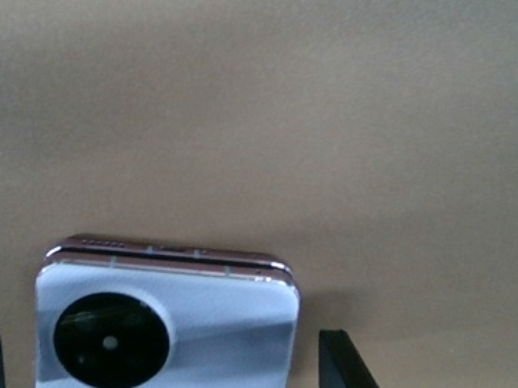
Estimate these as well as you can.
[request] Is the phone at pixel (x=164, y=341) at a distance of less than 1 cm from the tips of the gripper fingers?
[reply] no
